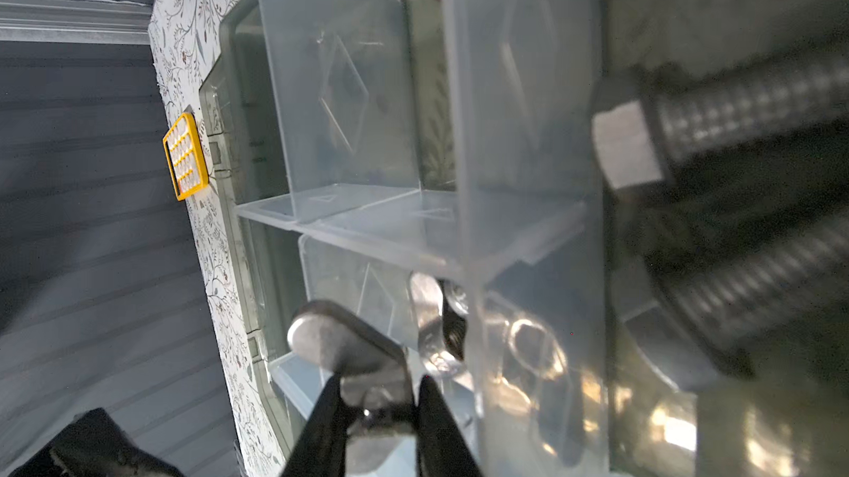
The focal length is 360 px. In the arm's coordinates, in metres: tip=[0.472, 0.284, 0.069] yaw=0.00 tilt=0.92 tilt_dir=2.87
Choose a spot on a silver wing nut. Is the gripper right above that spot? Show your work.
Silver wing nut: pixel (333, 338)
Where the gripper would land: (497, 316)
Offset right in the picture ≈ -0.006 m
Offset up in the picture ≈ 0.017 m (as if seen from straight overhead; perspective puts the point's pixel below the landing spot)
Picture right, in the arm's axes = (cos(yaw), sin(yaw)) = (cos(0.00), sin(0.00)) = (1.000, 0.000)
Picture up, in the arm's axes = (-sin(yaw), cos(yaw)) = (0.000, 1.000)
Move = offset right * picture right + offset up * picture up = -0.006 * (1.000, 0.000) + 0.017 * (0.000, 1.000) = (-0.006, 0.017) m
Target = tip + move = (0.472, 0.284) + (-0.006, 0.017) = (0.466, 0.301) m
Distance to move = sqrt((-0.006)^2 + 0.017^2) = 0.018 m
Lined up (within 0.02 m)? 0.018 < 0.02, so yes
